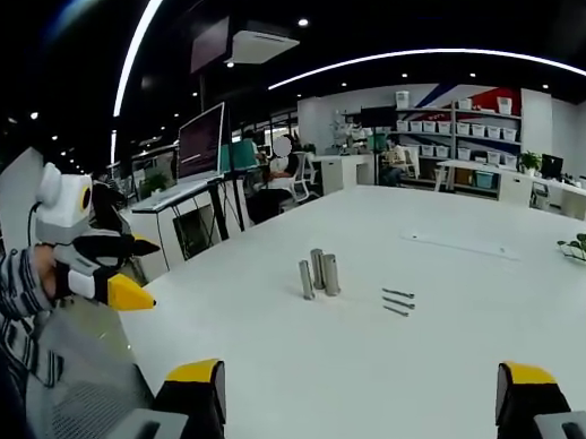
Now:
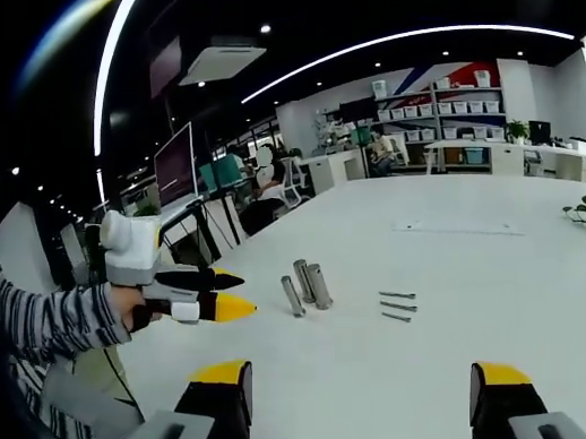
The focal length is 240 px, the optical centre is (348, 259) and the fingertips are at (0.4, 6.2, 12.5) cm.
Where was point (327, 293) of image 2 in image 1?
[337, 282]
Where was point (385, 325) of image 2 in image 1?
[387, 319]
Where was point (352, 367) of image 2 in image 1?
[354, 348]
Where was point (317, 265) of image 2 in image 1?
[333, 255]
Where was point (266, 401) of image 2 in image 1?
[273, 373]
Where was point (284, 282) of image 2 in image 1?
[301, 265]
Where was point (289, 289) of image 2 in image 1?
[304, 272]
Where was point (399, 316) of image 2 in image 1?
[399, 310]
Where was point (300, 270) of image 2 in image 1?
[316, 258]
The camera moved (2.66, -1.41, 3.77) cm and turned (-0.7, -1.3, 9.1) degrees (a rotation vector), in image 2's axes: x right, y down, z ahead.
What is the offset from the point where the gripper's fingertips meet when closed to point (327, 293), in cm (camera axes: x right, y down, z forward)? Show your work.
Same point in image 1: (337, 282)
Lens distortion: small
With the camera's turn undone = (337, 282) rotated by (0.7, 1.3, -9.1) degrees = (346, 280)
Shift in x = 346 - 327 = 19 px
Pixels from centre = 346 - 348 = -2 px
Depth = (focal length × move right - pixels from centre × move ahead) / shift = (240 × 2.66 - (-2) × 3.77) / 19 = (638.4 - (-7.54)) / 19 = 645.94 / 19 = 34.0 cm
Right of the camera = (x - centre x) × depth / focal length = (327 - 348) × 34.0 / 240 = -3.0 cm
Down from the camera = (y - centre y) × depth / focal length = (293 - 259) × 34.0 / 240 = 4.8 cm
Offset = (right, down, depth) - fingertips = (-3.0, 4.8, 34.0) - (0.4, 6.2, 12.5) = (-3.4, -1.4, 21.5) cm
Is that point where the fingertips would close? no
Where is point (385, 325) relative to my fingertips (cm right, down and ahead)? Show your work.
Same point in image 1: (387, 319)
Lens distortion: small
With the camera's turn undone = (387, 319) rotated by (0.7, 1.3, -9.1) degrees = (401, 309)
Shift in x = 401 - 385 = 16 px
Pixels from centre = 401 - 348 = 53 px
Depth = (focal length × move right - pixels from centre × move ahead) / shift = (240 × 2.66 - 53 × 3.77) / 16 = (638.4 - 199.81) / 16 = 438.59 / 16 = 27.4 cm
Right of the camera ≈ 4.4 cm
Down from the camera ≈ 7.8 cm
Offset = (right, down, depth) - fingertips = (4.4, 7.8, 27.4) - (0.4, 6.2, 12.5) = (4.0, 1.6, 14.9) cm
Is that point where the fingertips would close? no
